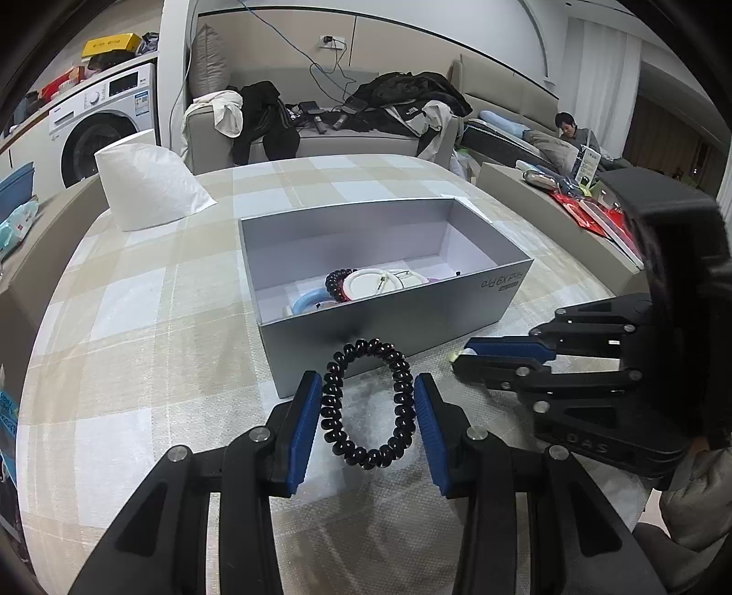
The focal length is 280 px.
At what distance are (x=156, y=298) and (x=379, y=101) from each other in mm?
1449

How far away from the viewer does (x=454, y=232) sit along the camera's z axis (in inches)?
9.37

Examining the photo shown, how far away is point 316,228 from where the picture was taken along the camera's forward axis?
0.182m

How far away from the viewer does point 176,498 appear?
0.153 feet

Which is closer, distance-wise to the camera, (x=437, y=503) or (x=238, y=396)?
(x=437, y=503)

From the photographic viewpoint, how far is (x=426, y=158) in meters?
1.257

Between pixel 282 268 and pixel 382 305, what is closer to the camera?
pixel 382 305

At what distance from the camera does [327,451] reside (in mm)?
131

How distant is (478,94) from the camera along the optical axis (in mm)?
1603

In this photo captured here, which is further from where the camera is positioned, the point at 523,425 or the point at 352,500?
the point at 523,425

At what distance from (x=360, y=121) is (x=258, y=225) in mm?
1277

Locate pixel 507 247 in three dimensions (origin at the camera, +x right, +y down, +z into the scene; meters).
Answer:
(0.107, -0.049, 0.190)

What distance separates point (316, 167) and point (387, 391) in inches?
15.91

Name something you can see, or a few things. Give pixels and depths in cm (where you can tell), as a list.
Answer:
- box (394, 330): 14.9 cm
- black bead bracelet (368, 403)

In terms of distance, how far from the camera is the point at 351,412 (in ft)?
0.490

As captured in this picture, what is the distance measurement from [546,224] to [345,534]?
1.531 feet

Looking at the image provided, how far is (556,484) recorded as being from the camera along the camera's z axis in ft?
0.166

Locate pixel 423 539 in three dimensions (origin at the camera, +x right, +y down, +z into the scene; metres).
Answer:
(0.028, 0.110, 0.101)
